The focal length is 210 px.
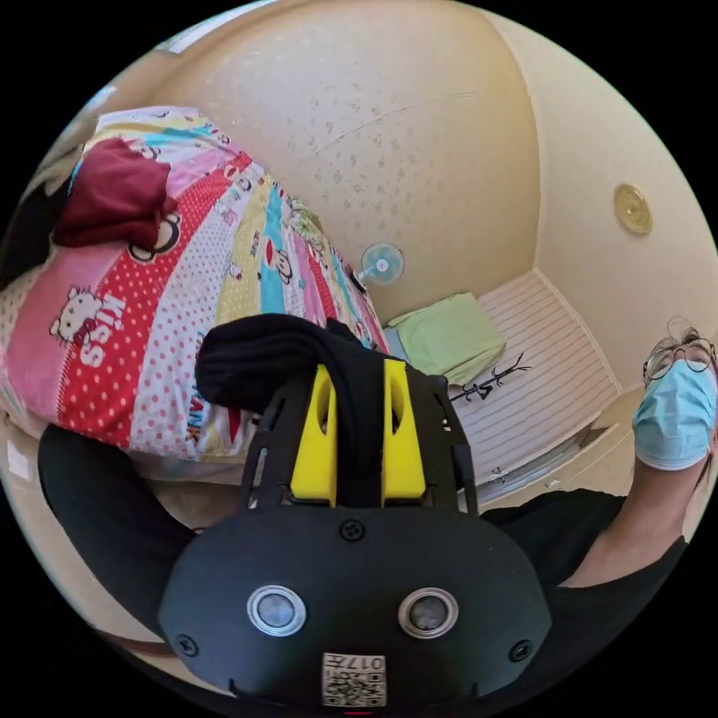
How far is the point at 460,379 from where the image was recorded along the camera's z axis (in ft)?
7.424

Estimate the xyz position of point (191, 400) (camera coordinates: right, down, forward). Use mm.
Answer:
(-240, 46, 237)

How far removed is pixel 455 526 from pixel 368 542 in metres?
0.025

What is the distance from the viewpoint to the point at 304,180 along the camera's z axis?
1119mm

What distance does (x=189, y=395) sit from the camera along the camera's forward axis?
0.779 feet

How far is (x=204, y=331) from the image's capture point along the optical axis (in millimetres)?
302

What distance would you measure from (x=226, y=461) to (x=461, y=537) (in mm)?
340

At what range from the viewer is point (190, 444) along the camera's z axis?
21.9 cm

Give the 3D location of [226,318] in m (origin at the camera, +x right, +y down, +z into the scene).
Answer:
(-0.274, -0.098, 0.371)

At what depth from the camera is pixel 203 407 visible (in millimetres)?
250

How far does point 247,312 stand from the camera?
44.2 centimetres

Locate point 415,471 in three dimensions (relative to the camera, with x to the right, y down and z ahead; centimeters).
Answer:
(1.9, 3.6, 6.7)

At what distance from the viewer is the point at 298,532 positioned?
0.146ft

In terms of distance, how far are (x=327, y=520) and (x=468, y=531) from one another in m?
0.040

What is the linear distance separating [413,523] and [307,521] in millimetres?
29

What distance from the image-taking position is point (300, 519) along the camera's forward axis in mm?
48

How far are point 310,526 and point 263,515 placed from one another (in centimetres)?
1.4
